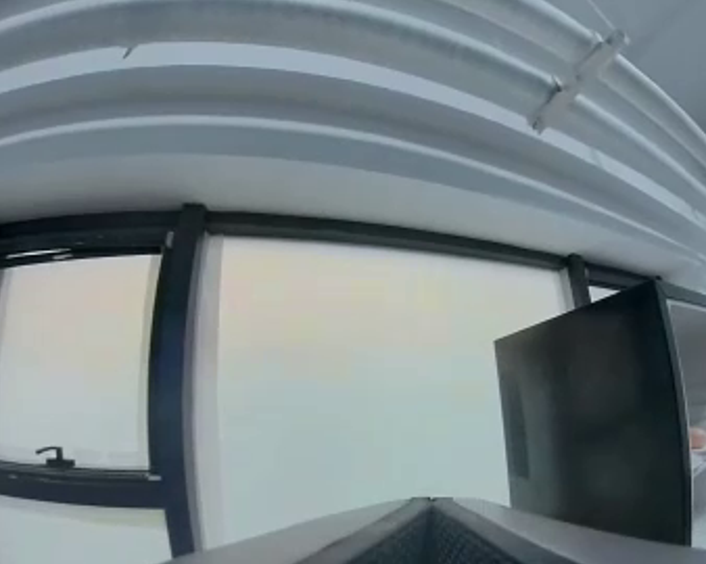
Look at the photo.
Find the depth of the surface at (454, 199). 41.5 inches
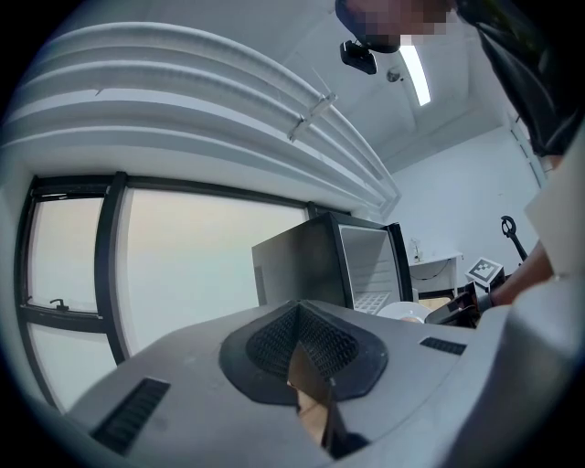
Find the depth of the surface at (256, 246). 17.7 inches
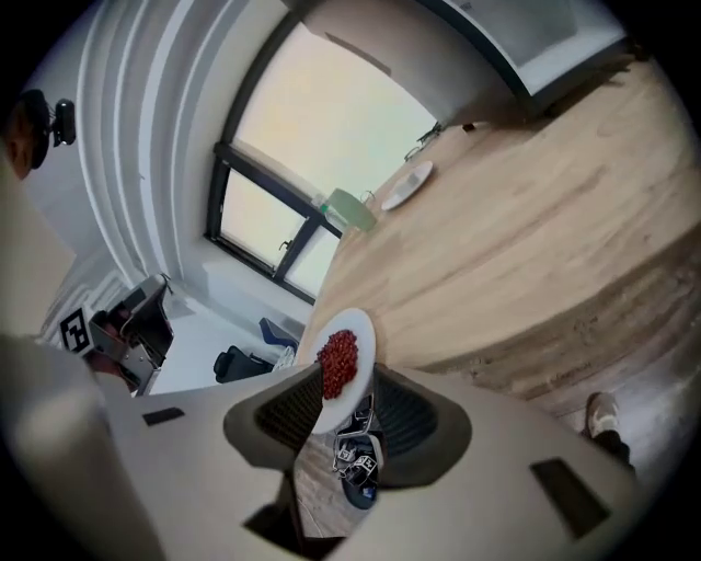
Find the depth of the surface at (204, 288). 58.8 inches
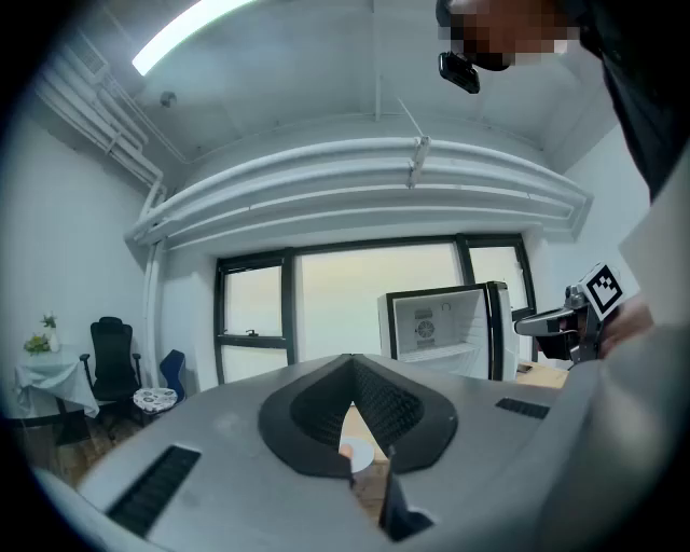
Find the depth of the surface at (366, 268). 58.3 inches
